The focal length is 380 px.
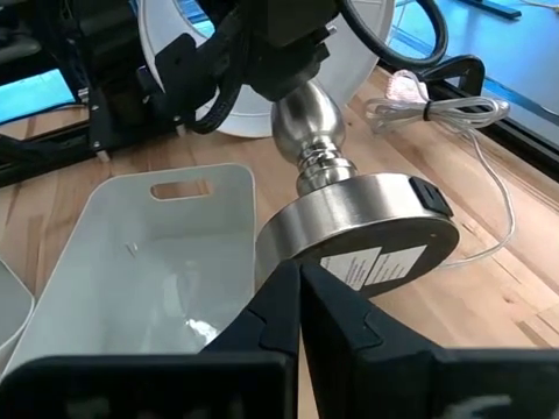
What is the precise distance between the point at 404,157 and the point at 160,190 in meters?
0.274

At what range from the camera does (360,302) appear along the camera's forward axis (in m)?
0.077

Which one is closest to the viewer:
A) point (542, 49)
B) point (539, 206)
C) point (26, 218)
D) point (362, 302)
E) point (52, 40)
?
point (362, 302)

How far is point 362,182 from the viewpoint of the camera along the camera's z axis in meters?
0.205

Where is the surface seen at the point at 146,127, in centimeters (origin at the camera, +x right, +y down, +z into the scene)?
(-17.6, -10.8, 49.0)

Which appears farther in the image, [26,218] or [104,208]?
[26,218]

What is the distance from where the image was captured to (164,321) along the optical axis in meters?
0.306

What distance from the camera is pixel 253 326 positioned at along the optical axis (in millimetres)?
66

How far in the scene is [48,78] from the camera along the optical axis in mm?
728

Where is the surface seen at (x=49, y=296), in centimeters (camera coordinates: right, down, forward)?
(-15.2, 5.7, 24.1)

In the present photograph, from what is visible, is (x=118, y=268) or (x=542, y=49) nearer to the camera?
(x=118, y=268)

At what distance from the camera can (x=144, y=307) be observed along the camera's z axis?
31.8cm

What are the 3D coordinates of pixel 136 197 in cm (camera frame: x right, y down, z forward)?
(-12.8, -1.1, 33.2)

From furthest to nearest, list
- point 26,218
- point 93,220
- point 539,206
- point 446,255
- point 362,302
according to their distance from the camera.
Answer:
point 26,218
point 539,206
point 93,220
point 446,255
point 362,302

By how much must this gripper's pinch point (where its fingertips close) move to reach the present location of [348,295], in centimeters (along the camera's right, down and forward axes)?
(0.8, -0.1, -2.9)

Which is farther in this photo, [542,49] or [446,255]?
[542,49]

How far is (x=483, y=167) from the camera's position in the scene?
15.34 inches

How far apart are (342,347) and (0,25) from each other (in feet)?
3.021

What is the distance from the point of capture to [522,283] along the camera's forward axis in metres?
0.295

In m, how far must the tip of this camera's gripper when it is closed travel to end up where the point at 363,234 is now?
0.095

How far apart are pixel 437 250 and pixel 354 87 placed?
0.270 metres

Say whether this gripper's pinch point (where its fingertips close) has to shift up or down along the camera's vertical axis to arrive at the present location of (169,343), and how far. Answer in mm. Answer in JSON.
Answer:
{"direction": "down", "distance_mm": 87}

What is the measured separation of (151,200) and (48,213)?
17.4 centimetres

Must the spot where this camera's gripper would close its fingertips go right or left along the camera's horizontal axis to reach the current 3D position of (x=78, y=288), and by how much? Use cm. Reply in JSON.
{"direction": "left", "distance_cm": 15.5}

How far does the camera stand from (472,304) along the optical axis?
28.8cm

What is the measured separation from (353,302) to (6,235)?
456 millimetres

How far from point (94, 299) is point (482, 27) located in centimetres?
313.8
